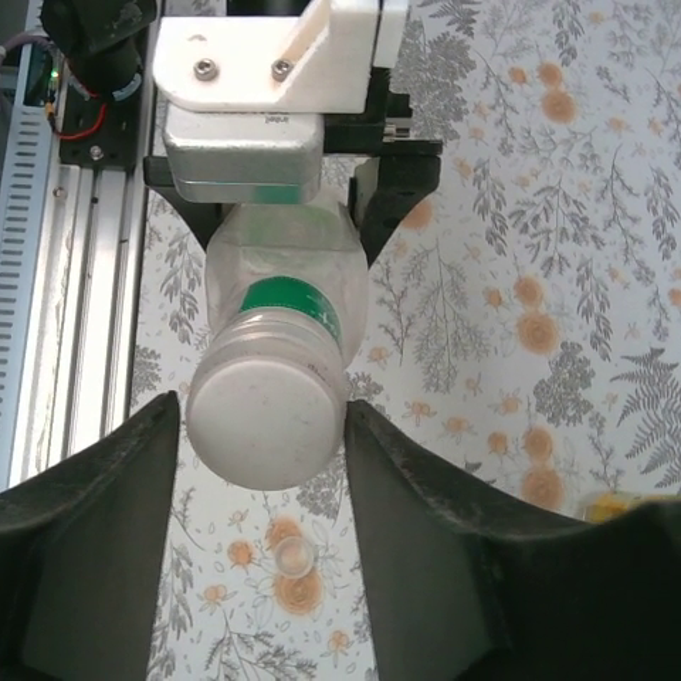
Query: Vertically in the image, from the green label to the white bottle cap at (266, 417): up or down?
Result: down
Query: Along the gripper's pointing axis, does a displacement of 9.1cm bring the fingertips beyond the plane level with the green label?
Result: Yes.
